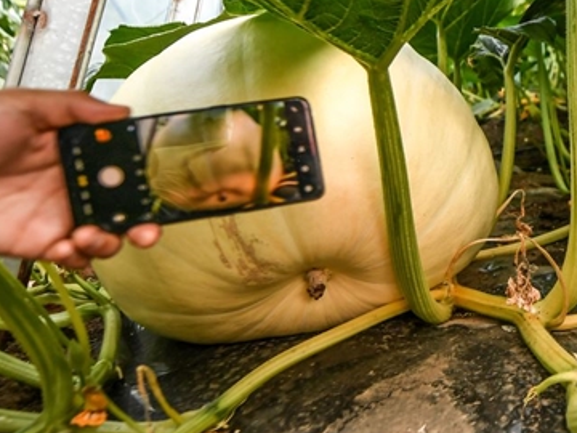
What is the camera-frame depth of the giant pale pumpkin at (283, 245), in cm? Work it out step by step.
Opposite edges: (94, 263), (466, 263)
True size parallel to the image plane ≈ 33.3 cm
Size in the image = 466 - 94 = 372 px
Focal length ≈ 670 px
Distance = focal length × true size / size in the image = 670 × 33.3 / 372 = 60.0 cm
